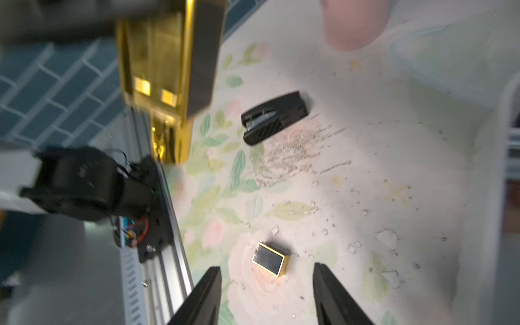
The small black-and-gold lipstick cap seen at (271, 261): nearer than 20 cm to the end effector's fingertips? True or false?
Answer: True.
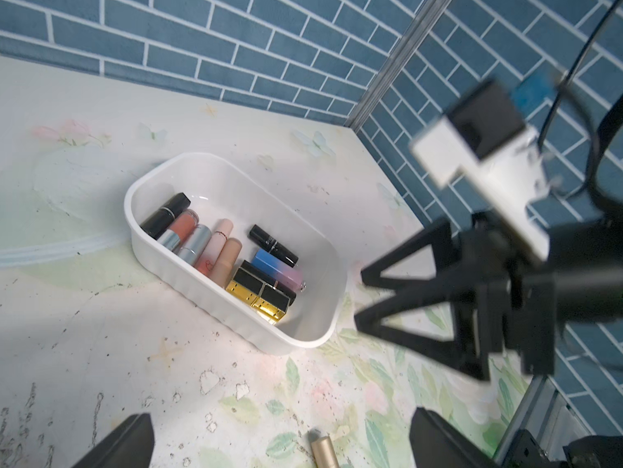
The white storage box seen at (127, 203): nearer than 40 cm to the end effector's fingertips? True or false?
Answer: True.
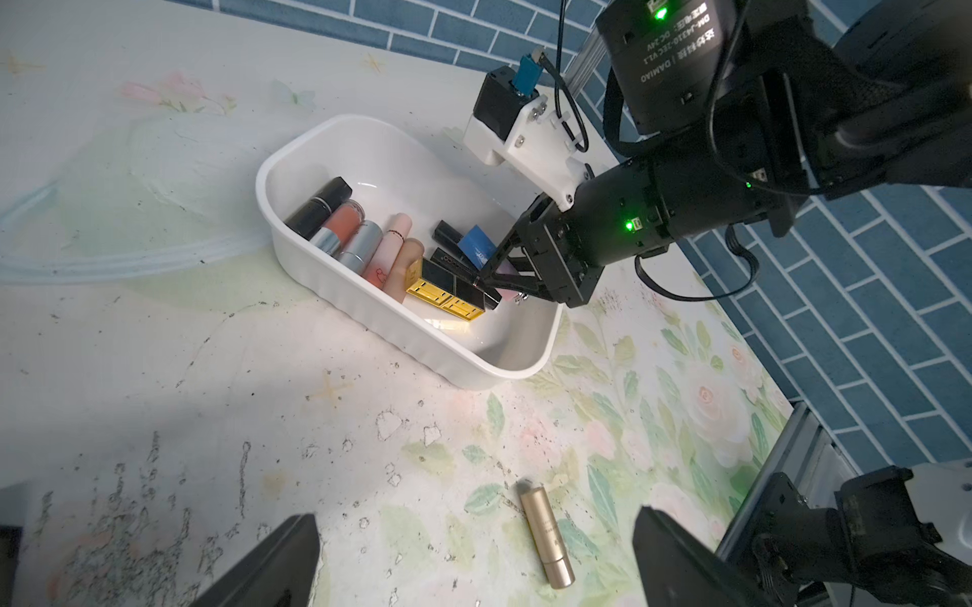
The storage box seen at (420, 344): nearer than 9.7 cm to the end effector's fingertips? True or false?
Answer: False.
